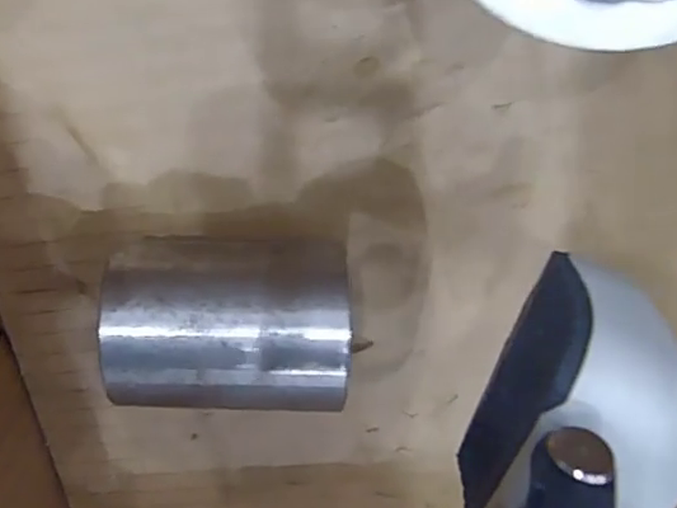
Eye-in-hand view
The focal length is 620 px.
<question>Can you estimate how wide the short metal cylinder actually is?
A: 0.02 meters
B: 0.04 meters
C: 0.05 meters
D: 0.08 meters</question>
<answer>B: 0.04 meters</answer>
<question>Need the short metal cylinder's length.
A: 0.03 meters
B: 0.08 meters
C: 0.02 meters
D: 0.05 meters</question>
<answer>D: 0.05 meters</answer>
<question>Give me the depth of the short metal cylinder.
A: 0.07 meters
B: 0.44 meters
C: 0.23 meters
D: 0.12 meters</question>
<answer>D: 0.12 meters</answer>
